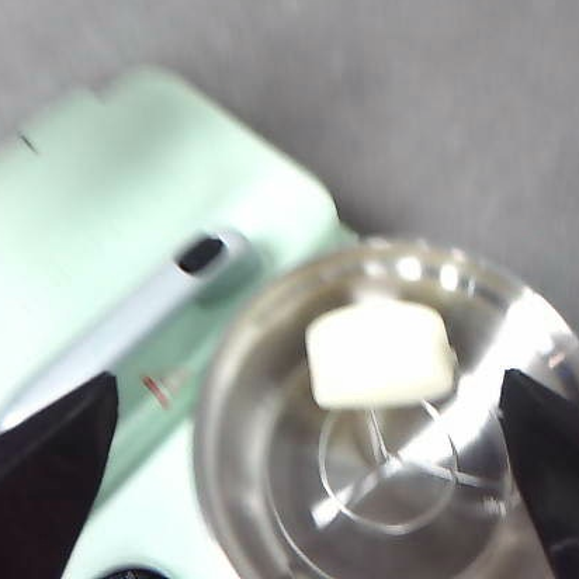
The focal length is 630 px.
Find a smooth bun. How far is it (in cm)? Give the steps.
Position in the image: (381, 352)
Opposite edges: (308, 358), (450, 348)
Apparent size = √((450 - 308)² + (358 - 348)²) = 142 px
Real size ≈ 6.1 cm
Distance = focal length · real size / apparent size = 630 · 6.1 / 142 = 27.1 cm
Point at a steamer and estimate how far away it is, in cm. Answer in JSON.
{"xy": [409, 439], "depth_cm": 28.0}
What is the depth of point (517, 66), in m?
0.517
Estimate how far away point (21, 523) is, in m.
0.089
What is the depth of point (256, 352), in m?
0.260
